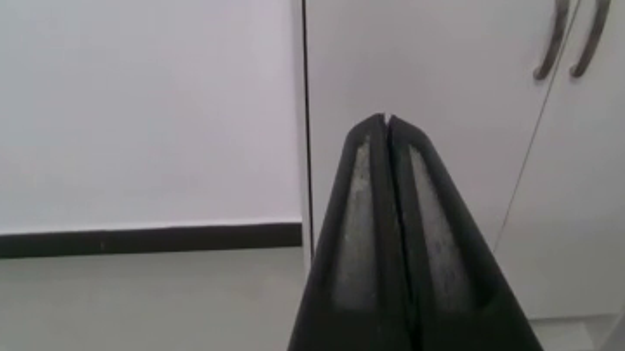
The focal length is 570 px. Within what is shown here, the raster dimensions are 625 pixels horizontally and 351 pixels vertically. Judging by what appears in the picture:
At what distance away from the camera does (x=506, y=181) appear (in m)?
0.578

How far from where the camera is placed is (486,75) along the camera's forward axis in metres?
0.473

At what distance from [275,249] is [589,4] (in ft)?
2.308

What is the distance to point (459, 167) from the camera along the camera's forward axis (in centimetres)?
55.5

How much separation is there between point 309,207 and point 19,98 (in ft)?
1.508

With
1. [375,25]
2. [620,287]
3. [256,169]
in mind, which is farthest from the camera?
[256,169]

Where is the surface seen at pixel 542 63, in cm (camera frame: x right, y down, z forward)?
(19.1, -9.3, 45.9)

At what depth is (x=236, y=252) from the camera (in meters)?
1.015

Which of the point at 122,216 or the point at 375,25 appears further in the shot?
the point at 122,216

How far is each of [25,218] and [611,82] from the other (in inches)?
34.74

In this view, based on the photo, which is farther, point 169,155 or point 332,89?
point 169,155

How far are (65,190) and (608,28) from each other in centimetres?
79.2

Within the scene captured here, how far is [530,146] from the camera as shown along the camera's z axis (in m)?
0.544

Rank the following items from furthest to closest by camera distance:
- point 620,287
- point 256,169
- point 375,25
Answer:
point 256,169, point 620,287, point 375,25

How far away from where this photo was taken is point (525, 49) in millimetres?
456

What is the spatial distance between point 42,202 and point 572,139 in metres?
0.789

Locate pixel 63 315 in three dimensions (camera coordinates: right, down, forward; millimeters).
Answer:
(-404, 227, 946)

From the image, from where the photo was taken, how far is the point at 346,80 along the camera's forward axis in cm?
46.4

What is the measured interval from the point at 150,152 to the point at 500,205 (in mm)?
515

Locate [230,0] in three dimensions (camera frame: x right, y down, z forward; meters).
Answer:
(-0.099, -0.210, 0.685)

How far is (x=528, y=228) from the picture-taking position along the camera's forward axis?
639mm

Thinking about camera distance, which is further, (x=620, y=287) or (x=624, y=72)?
(x=620, y=287)

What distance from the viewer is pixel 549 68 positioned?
18.21 inches
